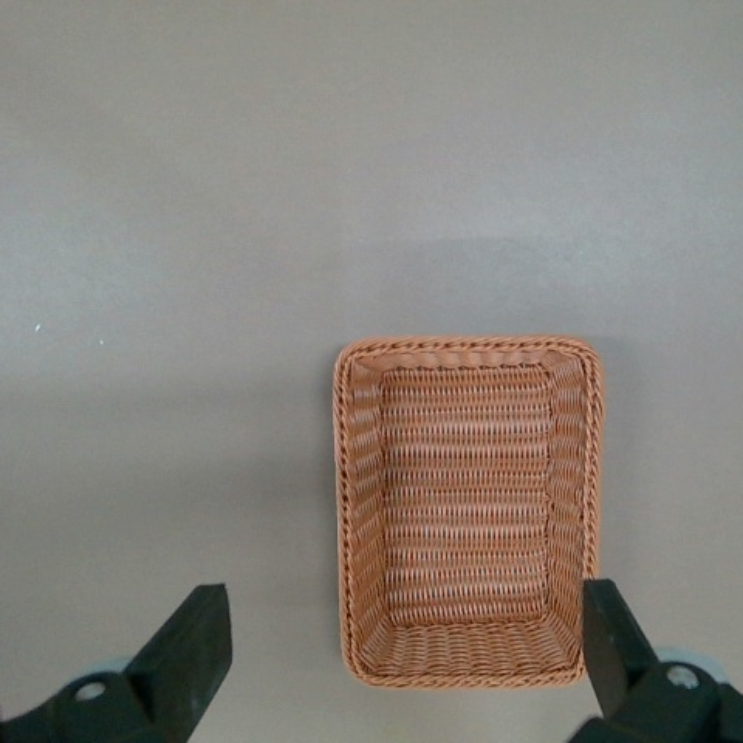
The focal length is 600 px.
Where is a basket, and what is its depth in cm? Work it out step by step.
Position in the image: (468, 437)
Endpoints: (467, 338), (472, 687)
Size in the image = sqrt((472 - 467)**2 + (687 - 338)**2) = 349 px
Real size ~ 33.1 cm
Distance from the camera = focal length * real size / size in the image = 600 * 33.1 / 349 = 56.9 cm
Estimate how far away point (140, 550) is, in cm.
61.9
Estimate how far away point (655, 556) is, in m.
0.62
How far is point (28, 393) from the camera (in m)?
0.60
